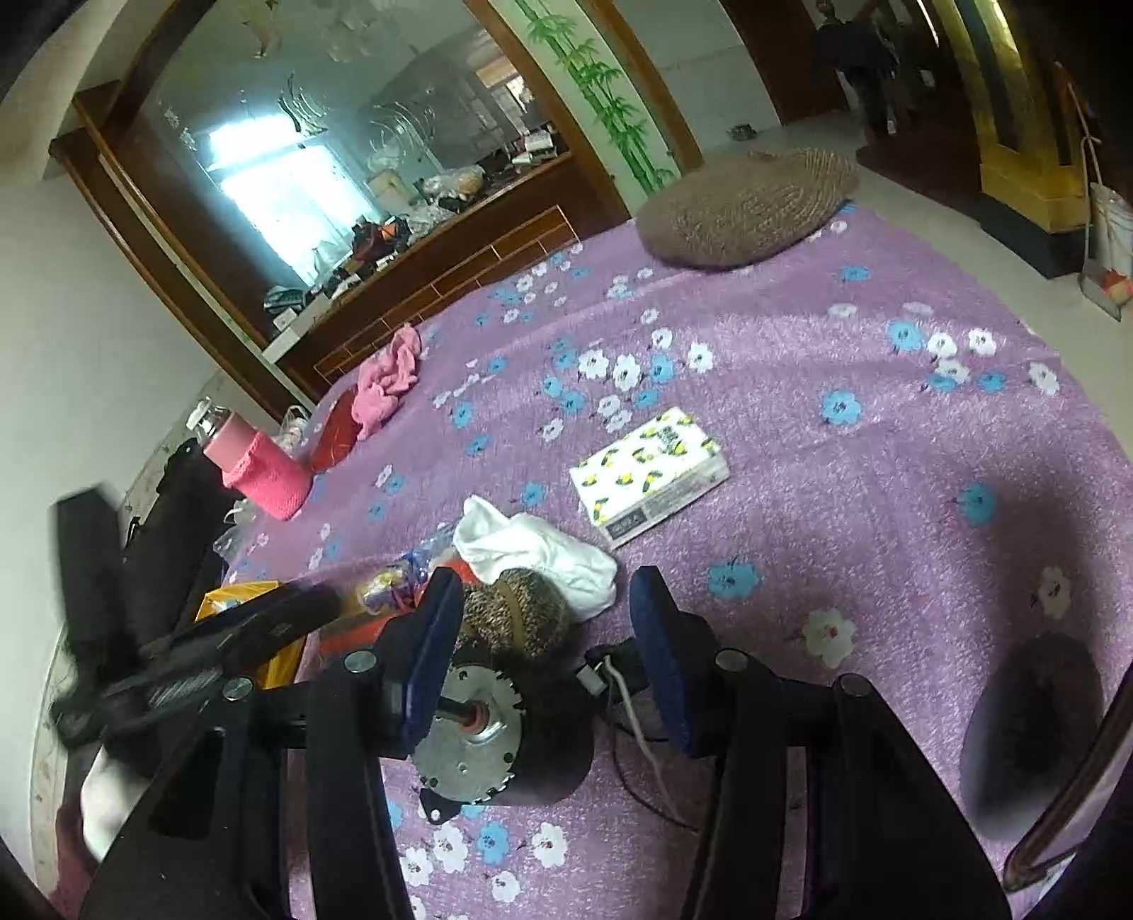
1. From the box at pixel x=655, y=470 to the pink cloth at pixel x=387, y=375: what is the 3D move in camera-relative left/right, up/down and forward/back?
257 millimeters left, 123 millimeters up, 345 millimeters forward
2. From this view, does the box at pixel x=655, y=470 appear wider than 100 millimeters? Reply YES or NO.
NO
